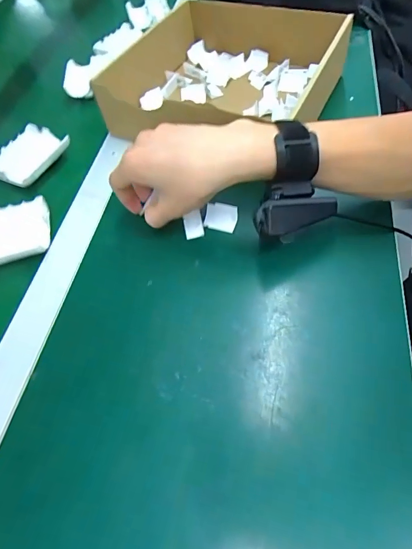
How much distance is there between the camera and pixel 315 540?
243 mm

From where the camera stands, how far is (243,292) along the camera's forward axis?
335 millimetres

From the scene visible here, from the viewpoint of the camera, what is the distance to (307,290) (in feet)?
1.091

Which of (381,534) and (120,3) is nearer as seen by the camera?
(381,534)

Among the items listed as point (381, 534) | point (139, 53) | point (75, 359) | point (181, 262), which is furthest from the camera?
point (139, 53)

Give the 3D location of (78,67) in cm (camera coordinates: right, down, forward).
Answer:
(-18.8, -30.5, 54.3)

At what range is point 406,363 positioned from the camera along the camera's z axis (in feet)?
0.929

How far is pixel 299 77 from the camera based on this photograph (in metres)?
0.485

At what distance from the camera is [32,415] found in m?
0.301

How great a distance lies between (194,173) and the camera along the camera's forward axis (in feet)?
0.965

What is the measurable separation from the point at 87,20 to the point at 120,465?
142.8cm

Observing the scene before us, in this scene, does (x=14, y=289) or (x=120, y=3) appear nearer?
(x=14, y=289)

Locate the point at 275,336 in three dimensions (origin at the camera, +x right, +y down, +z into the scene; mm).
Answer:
(57, 50, 309)

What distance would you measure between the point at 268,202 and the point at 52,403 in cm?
23.7

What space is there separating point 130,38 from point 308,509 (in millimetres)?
674

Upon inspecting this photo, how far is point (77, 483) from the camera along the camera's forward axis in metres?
0.275

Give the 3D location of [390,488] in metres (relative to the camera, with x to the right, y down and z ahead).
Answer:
(0.123, 0.142, 0.253)

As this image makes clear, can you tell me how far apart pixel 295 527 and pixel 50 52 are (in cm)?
129.1

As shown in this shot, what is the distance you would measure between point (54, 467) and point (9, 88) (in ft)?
3.897

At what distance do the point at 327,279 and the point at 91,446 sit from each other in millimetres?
237

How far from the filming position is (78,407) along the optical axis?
30.7 centimetres

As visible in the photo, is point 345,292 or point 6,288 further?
point 6,288

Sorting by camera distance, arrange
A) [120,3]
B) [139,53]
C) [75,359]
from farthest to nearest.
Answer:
1. [120,3]
2. [139,53]
3. [75,359]
